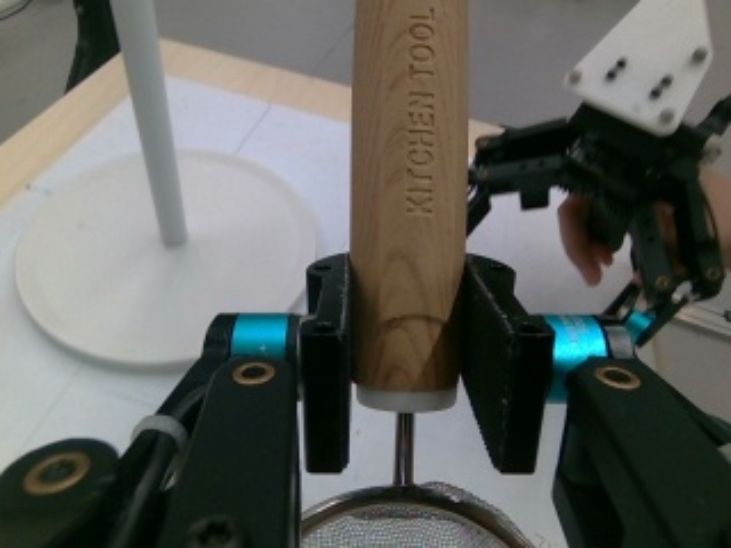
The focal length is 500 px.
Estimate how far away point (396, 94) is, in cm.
8.2
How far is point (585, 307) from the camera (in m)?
0.394
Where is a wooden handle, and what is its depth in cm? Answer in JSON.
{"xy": [407, 252], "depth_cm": 8.1}
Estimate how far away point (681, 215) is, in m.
0.259
